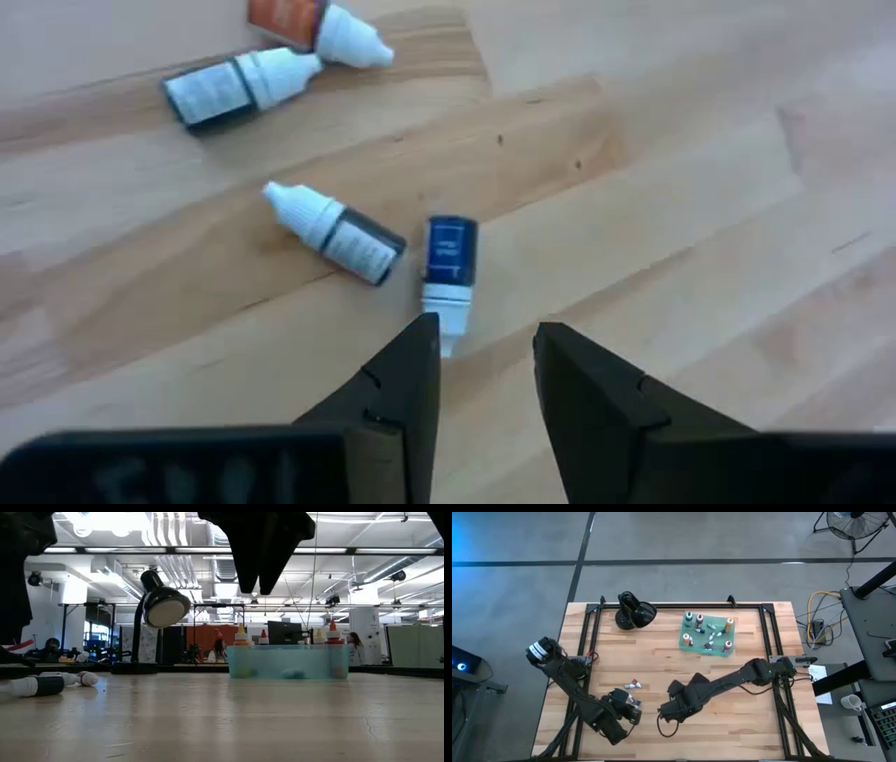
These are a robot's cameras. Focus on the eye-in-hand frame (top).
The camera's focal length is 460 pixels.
Measured from the camera, the white cap at x=282, y=75 is 14.6 cm away.
